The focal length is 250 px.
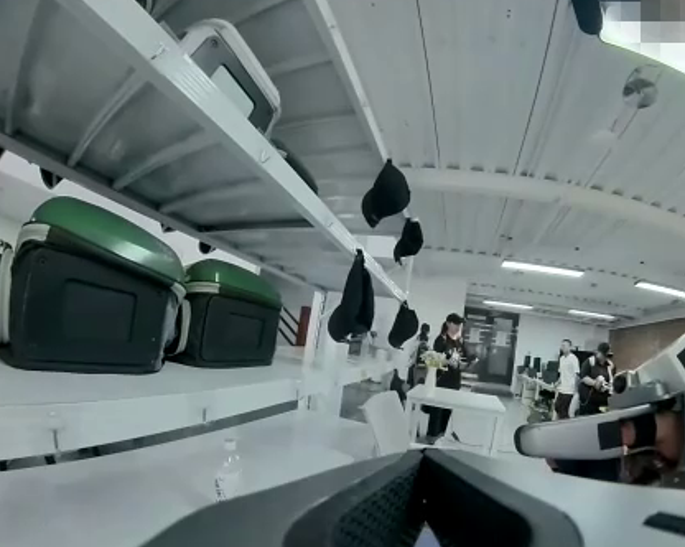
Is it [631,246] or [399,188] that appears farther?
[631,246]

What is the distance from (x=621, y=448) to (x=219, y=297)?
670 millimetres

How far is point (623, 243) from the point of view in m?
1.937

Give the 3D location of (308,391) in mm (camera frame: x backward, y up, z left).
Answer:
(-602, -294, 97)

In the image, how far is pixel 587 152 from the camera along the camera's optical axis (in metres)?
1.373

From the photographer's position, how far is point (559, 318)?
12.572 ft

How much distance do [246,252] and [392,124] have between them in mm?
1696

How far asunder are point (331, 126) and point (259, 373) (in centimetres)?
85.0

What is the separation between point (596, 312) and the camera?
326.0 centimetres

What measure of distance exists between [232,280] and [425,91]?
1894 millimetres

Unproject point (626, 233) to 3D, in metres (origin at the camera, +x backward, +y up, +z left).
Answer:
(-1.772, 0.700, -3.244)

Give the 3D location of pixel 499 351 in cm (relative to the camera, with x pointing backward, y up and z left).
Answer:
(-416.0, -153.2, -313.7)

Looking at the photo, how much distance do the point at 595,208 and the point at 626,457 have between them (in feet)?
9.144

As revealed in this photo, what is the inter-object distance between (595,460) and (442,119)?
2.307 metres

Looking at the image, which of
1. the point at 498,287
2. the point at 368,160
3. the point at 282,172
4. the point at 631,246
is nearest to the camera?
the point at 282,172

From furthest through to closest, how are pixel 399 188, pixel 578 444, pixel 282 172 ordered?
pixel 399 188 > pixel 282 172 > pixel 578 444

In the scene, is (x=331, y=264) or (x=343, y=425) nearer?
(x=331, y=264)

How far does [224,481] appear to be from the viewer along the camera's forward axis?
0.433 metres

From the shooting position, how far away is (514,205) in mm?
2391

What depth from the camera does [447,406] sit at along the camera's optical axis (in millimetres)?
1597

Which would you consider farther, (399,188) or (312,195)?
(399,188)

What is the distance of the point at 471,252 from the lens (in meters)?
3.896

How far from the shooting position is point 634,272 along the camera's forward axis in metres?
2.260
